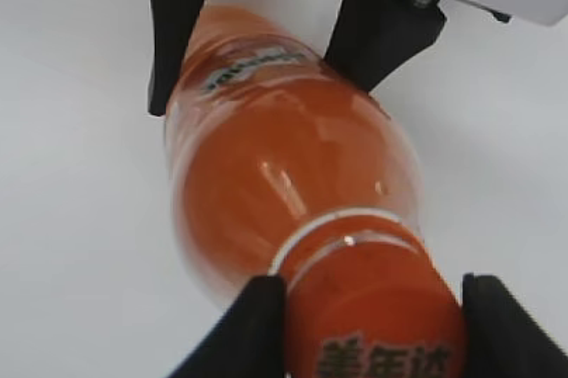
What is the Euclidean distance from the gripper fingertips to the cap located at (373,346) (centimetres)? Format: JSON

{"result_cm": 1.7}

